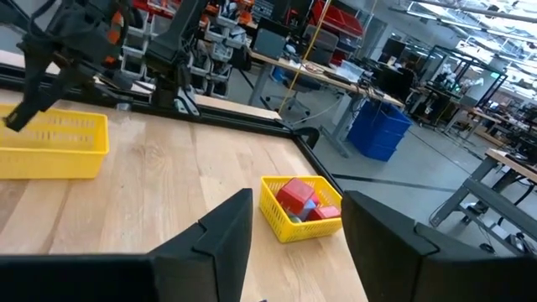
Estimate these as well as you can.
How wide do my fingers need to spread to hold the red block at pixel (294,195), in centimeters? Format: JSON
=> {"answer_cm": 4.3}
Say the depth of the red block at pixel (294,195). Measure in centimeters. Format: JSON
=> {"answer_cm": 42.6}
